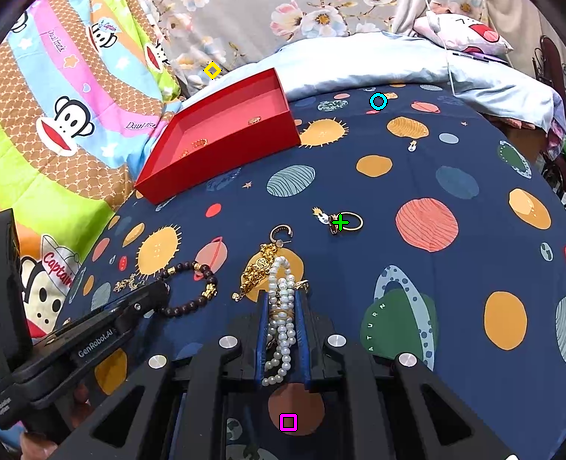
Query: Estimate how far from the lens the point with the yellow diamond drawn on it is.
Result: 101.6 cm.
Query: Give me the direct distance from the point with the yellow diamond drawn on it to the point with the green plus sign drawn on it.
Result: 130.0 cm.
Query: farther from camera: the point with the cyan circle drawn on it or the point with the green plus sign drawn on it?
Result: The point with the cyan circle drawn on it.
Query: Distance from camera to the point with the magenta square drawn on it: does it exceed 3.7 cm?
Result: Yes.
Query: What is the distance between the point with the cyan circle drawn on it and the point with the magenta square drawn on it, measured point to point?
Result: 40.1 cm.
